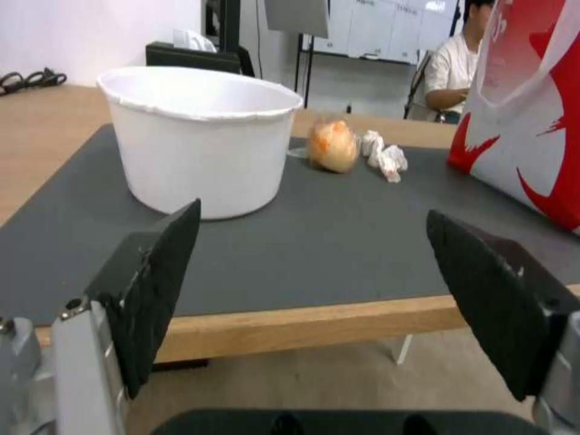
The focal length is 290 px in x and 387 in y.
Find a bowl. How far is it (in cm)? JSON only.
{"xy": [202, 139], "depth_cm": 28.2}
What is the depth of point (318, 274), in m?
0.288
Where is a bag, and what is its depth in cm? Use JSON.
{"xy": [532, 103], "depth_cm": 41.7}
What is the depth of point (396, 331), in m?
0.272
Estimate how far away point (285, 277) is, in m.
0.279
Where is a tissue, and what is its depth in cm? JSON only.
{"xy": [383, 156], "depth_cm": 50.7}
